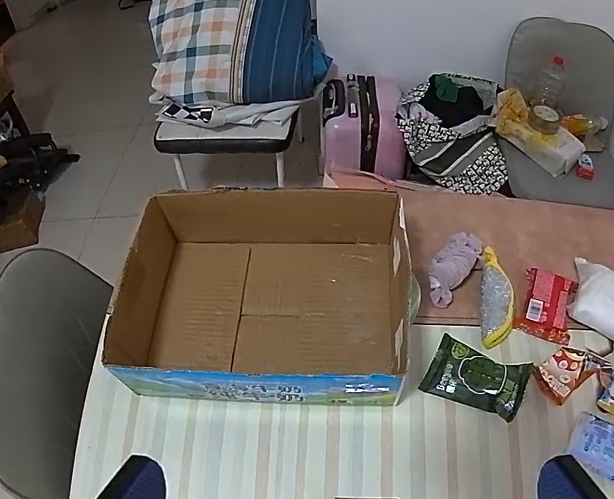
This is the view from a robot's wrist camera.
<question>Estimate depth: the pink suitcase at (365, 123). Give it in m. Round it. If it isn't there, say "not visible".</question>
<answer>~1.13 m</answer>
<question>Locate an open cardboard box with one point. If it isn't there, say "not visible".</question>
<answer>(266, 296)</answer>
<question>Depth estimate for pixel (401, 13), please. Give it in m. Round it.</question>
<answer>~1.09 m</answer>
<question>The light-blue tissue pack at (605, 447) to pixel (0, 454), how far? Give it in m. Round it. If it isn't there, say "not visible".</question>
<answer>~0.73 m</answer>
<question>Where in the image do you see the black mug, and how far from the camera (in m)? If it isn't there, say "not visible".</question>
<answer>not visible</answer>
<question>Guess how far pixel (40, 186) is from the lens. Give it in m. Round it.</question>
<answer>~1.82 m</answer>
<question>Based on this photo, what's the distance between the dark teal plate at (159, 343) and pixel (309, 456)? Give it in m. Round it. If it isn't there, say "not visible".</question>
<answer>not visible</answer>
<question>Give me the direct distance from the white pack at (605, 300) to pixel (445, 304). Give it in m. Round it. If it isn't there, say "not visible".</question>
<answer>~0.23 m</answer>
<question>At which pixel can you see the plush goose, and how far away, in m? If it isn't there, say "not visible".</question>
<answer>not visible</answer>
